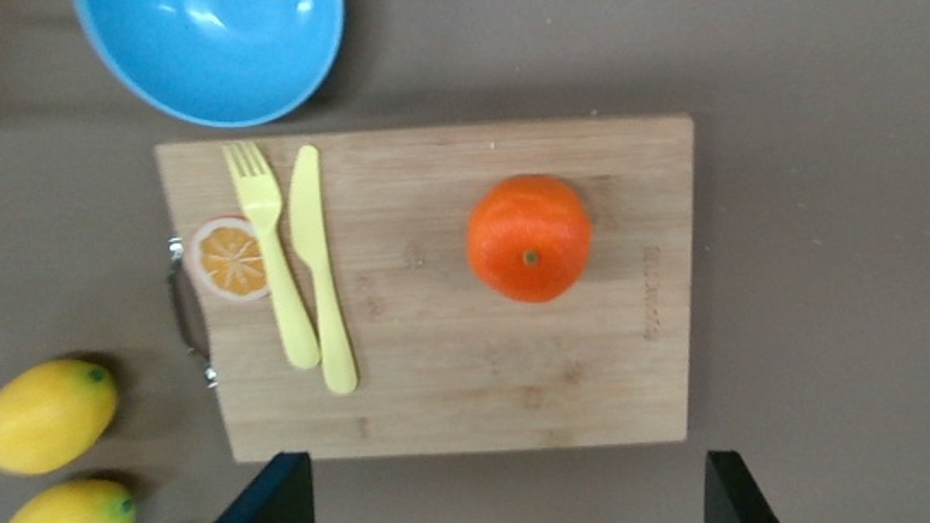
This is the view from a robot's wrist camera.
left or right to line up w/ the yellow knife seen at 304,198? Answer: left
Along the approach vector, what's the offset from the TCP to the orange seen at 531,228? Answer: ~203 mm
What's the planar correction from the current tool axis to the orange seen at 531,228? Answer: 2 mm left / 37 mm up
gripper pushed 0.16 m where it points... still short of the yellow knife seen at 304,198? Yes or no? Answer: yes
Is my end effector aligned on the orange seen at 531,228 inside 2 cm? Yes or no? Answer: no
